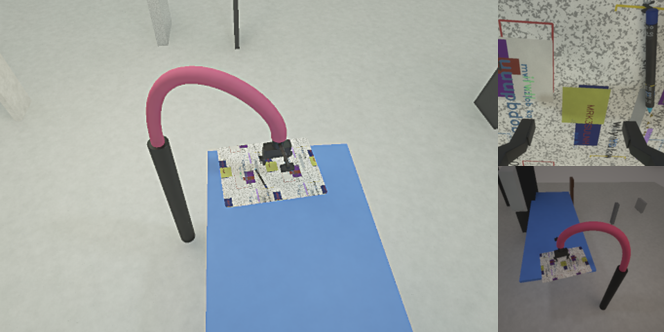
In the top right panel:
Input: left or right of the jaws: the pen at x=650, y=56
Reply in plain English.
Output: Measured against the claw, the pen at x=650, y=56 lies right.
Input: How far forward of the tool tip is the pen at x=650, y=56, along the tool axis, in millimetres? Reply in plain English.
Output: Counting only the direction the gripper points, the pen at x=650, y=56 is ahead of the jaw tips by 25 millimetres.
